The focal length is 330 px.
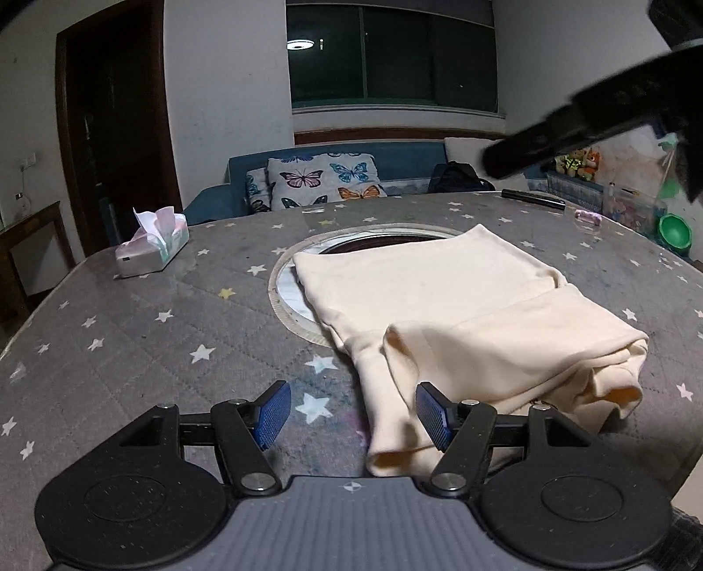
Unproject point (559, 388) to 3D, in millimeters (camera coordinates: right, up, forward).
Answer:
(137, -53, 182)

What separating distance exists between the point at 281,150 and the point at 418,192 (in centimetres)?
88.0

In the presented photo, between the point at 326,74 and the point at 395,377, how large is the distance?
2.780 m

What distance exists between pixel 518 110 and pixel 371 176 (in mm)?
1939

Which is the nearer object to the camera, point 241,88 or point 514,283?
point 514,283

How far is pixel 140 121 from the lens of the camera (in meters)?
1.638

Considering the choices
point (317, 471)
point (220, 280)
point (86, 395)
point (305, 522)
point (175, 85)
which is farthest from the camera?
point (175, 85)

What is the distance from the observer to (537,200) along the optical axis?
64.5cm

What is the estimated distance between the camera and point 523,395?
180 millimetres

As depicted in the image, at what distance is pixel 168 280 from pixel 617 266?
640 mm

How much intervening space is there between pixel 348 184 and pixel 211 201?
0.682 metres

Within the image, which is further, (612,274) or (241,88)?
(241,88)

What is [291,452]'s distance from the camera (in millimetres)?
175

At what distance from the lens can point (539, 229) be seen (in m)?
0.487

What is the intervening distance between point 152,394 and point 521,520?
0.255m

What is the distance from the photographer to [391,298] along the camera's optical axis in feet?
1.031

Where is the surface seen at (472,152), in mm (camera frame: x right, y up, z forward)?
(781, 1034, 1874)

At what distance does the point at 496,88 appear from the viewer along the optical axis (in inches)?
97.02

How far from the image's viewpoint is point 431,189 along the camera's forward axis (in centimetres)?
180.6

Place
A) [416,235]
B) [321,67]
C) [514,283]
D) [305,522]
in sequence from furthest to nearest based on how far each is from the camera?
[321,67] → [416,235] → [514,283] → [305,522]

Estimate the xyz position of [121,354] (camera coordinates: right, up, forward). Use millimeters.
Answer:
(-224, -44, 255)

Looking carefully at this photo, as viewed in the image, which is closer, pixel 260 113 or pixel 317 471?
pixel 317 471

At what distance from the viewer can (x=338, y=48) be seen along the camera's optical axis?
2.052m
